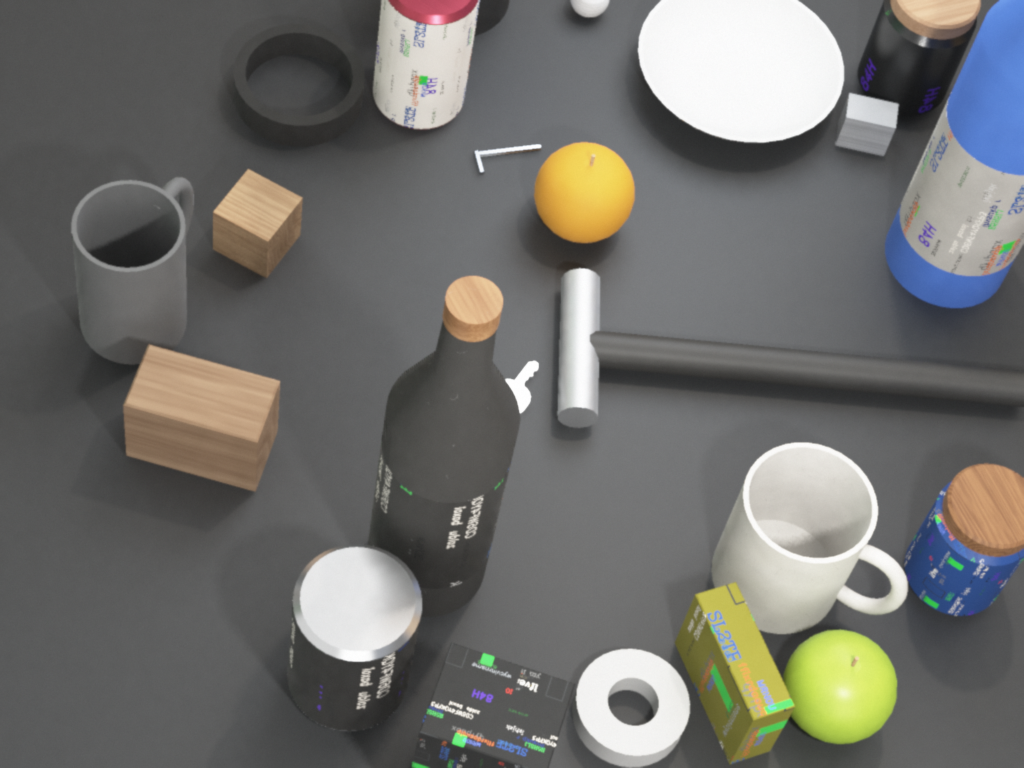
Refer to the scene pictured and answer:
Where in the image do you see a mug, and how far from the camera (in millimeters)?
[804,522], 1423 millimeters

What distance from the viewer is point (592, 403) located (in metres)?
1.438

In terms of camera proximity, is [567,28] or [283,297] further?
[567,28]

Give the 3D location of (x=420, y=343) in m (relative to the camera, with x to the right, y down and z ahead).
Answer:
(-0.062, -0.027, 1.475)

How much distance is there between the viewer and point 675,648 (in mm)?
1379

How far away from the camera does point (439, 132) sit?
1.571m

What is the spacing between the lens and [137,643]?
133.8cm

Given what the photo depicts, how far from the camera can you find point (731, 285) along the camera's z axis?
60.27 inches

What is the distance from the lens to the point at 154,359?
1.368m

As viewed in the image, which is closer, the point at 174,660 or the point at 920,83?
the point at 174,660

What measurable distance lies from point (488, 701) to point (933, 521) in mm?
327

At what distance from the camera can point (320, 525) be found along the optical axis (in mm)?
1395

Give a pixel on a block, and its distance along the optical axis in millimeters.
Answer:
[257, 223], 1459 millimeters

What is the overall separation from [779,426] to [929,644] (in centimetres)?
17.9

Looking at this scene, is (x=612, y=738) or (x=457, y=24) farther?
(x=457, y=24)

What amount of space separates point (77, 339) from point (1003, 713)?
2.117 ft

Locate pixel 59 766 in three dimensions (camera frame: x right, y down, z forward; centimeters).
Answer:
(-26.7, 22.5, 129.1)

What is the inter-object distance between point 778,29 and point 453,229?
0.310m

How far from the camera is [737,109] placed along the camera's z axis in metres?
1.610
